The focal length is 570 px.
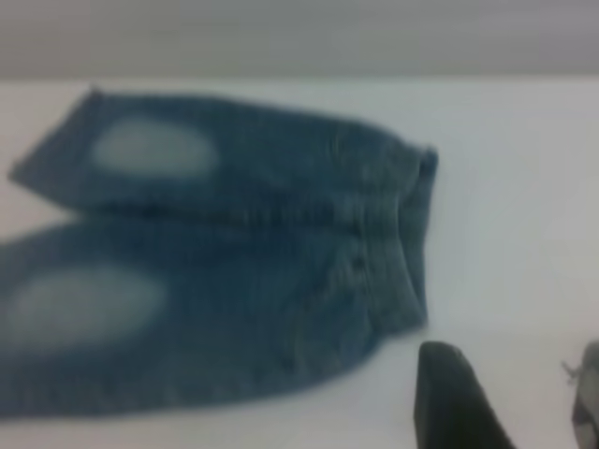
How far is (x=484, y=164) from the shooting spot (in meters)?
0.61

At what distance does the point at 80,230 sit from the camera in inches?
24.72

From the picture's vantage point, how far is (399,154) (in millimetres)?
615

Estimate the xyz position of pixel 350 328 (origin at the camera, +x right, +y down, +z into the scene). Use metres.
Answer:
(0.049, 0.086, 0.497)

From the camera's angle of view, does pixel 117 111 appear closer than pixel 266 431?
No

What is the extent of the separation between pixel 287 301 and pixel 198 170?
0.711 ft

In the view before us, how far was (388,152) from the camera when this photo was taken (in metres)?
0.62

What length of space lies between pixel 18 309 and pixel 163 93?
1.180ft

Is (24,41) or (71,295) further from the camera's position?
(24,41)

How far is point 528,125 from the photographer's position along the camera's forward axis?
2.104 feet

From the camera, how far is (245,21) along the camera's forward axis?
29.79 inches

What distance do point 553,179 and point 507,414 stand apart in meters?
0.26

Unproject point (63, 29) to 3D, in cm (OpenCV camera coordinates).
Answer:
(-33.3, -29.0, 82.7)

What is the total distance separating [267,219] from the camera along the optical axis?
1.935 feet

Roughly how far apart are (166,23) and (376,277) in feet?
1.60

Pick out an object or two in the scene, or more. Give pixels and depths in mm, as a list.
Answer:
- waistband (412, 243): 546 mm

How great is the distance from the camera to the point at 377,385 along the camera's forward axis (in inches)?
18.52
